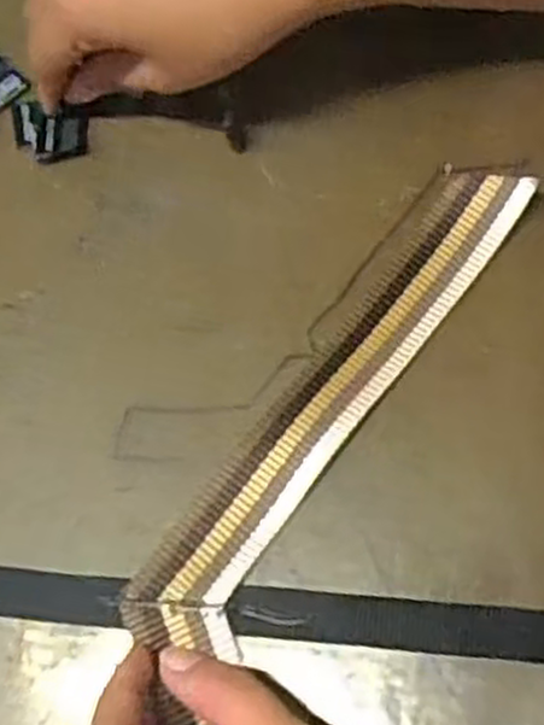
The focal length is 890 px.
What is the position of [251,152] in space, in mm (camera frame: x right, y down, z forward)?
(-8, -92, 387)

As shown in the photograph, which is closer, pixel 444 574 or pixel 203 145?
pixel 444 574

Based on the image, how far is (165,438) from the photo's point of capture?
1.143ft

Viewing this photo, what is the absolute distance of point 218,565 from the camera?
0.33m

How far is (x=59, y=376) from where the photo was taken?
36.5 cm

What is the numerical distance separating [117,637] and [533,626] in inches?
5.48

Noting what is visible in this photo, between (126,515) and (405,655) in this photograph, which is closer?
(405,655)

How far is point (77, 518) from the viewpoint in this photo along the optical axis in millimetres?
344

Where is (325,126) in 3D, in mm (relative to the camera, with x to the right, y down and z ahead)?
(24, -105, 389)

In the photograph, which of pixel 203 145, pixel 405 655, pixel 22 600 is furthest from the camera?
pixel 203 145

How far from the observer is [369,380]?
33.7 cm

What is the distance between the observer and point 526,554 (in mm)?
308

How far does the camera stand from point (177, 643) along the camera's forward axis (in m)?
0.32

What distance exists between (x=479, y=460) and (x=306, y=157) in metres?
0.15

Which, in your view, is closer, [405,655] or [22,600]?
[405,655]

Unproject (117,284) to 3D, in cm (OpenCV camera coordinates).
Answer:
(-6.1, -3.3, 37.7)

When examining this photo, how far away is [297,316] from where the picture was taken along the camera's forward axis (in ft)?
1.17

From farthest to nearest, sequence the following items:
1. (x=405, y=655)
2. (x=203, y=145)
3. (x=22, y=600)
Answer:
1. (x=203, y=145)
2. (x=22, y=600)
3. (x=405, y=655)

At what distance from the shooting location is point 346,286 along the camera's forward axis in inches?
14.02

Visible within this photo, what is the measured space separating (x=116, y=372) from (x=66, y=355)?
0.02 metres

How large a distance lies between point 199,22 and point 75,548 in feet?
0.64

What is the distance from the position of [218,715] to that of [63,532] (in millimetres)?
93

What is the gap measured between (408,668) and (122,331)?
167 millimetres
